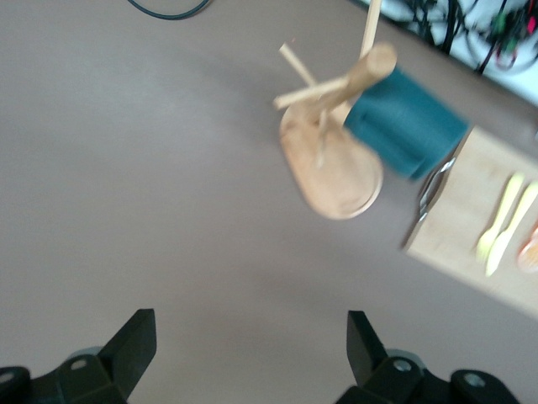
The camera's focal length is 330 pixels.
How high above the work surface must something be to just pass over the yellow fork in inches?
Approx. 1.0 inches.
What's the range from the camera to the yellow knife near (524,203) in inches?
Approx. 22.4 inches.
